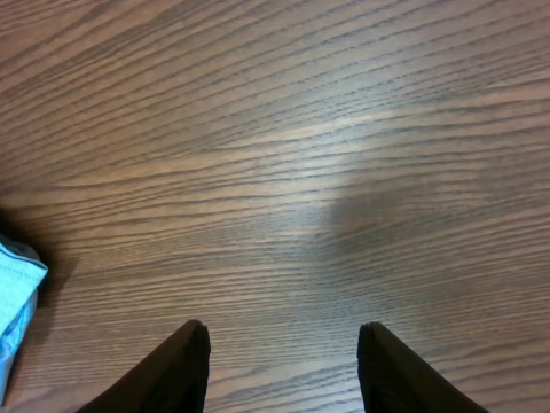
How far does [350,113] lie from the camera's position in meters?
0.243

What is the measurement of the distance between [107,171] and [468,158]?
0.832 feet

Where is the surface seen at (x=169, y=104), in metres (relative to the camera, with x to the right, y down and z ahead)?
(-0.076, -0.073, 0.267)

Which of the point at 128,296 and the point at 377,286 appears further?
the point at 128,296

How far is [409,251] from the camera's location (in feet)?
0.803

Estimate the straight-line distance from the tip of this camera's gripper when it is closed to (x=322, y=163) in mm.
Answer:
170

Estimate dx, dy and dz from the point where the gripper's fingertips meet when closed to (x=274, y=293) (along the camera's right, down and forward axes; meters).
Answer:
(-0.002, 0.027, 0.171)

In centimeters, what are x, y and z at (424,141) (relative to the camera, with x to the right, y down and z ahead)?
(9.6, -4.1, 23.6)

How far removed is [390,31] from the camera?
0.765 feet

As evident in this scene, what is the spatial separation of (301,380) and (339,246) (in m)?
0.103

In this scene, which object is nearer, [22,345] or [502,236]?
[502,236]

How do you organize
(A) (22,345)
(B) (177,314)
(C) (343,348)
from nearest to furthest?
(C) (343,348), (B) (177,314), (A) (22,345)

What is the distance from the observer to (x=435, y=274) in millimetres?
243

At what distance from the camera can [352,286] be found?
0.255 m

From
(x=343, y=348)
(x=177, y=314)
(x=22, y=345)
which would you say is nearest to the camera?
(x=343, y=348)

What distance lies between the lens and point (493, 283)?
9.31 inches

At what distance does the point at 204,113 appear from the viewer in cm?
26.2

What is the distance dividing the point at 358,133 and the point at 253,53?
0.089 m

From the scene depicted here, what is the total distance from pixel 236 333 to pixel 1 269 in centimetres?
18.5

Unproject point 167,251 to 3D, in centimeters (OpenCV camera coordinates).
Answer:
(-8.0, 3.4, 27.9)

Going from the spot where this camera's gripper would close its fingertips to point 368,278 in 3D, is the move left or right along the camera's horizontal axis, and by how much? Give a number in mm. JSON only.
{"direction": "right", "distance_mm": 62}

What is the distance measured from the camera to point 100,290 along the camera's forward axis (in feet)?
0.963

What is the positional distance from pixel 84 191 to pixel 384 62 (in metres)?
0.237

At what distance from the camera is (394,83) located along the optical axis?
23.6cm

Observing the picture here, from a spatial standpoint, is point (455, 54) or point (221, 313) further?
point (221, 313)

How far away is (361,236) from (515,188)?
10.0 centimetres

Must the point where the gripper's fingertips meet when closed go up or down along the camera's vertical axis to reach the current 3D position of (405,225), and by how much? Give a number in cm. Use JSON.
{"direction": "up", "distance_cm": 2.2}
